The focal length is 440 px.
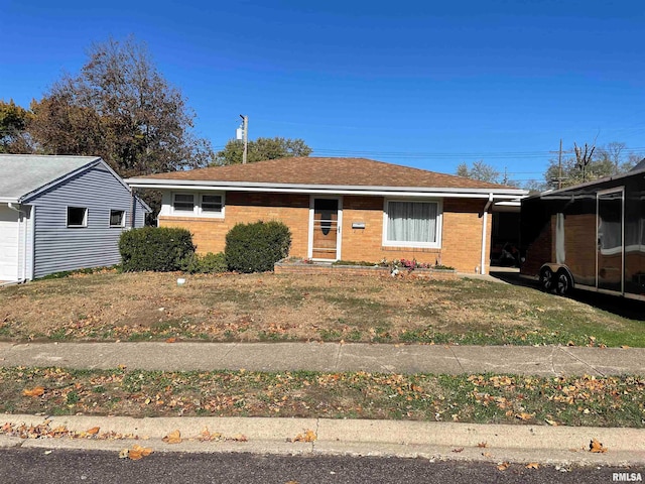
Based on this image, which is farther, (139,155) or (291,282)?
(139,155)

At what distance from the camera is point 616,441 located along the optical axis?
12.3 feet

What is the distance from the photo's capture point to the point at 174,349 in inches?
245

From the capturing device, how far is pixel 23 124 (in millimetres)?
38250

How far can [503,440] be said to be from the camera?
12.3 ft

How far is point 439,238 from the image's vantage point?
1405 centimetres

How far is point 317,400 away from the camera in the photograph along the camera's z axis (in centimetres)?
444

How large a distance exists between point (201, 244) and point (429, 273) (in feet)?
25.0

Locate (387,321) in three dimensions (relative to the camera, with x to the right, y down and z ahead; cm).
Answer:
(109, 133, 749)

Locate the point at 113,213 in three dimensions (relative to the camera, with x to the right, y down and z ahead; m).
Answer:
(-9.03, -1.24, 19.22)

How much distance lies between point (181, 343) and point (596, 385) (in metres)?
5.30

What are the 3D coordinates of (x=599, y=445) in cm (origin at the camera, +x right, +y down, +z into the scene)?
(227, 167, 366)

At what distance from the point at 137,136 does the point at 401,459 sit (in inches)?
1120

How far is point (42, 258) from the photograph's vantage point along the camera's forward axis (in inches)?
577

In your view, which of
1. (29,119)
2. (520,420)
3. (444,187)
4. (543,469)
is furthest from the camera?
(29,119)

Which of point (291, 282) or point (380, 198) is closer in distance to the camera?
point (291, 282)

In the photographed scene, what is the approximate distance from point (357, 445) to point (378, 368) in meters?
1.70

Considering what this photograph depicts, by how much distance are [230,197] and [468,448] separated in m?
12.4

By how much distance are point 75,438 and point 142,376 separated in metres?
1.26

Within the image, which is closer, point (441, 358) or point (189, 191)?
point (441, 358)

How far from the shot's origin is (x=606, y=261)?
332 inches

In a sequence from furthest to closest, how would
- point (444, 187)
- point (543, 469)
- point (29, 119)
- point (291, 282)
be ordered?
point (29, 119) → point (444, 187) → point (291, 282) → point (543, 469)

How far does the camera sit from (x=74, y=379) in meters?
5.09
